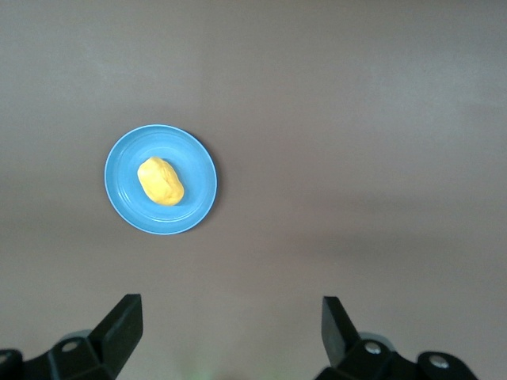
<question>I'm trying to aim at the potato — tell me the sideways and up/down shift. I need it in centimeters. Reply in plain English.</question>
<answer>Just 14.4 centimetres to the left and 3.5 centimetres up.</answer>
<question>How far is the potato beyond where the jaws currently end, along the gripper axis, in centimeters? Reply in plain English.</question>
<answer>Around 35.8 centimetres forward.</answer>
